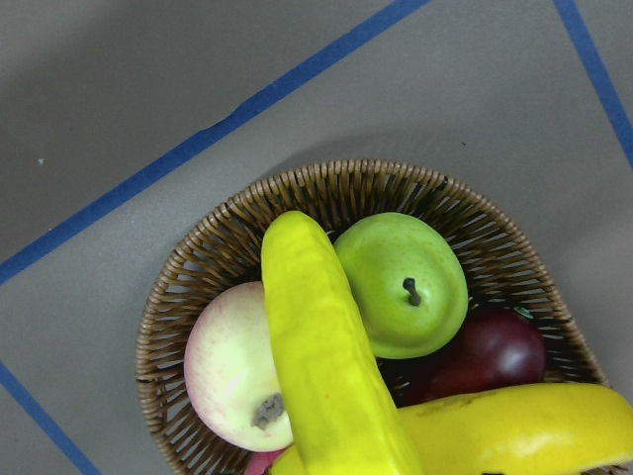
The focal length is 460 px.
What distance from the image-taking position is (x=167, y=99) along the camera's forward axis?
251 millimetres

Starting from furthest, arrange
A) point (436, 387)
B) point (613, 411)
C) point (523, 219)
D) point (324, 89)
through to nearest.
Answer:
1. point (523, 219)
2. point (324, 89)
3. point (436, 387)
4. point (613, 411)

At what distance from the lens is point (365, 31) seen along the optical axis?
24.7 centimetres

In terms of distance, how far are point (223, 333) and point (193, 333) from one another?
21 mm

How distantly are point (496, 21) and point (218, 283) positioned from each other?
209 millimetres

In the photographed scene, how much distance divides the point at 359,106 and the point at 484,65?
7.2cm

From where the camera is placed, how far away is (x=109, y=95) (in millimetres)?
249

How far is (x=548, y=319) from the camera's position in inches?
9.71

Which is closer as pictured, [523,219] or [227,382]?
[227,382]

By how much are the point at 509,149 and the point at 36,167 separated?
0.270m

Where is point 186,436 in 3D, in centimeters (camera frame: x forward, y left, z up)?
(25.1, 7.2, -11.1)

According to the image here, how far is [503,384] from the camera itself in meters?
0.222

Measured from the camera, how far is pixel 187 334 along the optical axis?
0.824 feet

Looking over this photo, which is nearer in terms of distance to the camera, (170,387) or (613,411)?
(613,411)

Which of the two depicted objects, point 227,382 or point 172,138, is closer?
point 227,382

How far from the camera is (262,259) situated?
207mm

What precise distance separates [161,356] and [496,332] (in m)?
0.175

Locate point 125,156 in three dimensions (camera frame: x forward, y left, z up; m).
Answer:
(0.257, 0.108, 0.045)

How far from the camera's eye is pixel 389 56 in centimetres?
24.9

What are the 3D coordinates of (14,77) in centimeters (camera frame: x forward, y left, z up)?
(24.5, 16.4, 8.6)

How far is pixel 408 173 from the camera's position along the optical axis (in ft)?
0.735

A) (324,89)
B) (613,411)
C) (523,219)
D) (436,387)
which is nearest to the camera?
(613,411)

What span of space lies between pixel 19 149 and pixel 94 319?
0.348 feet
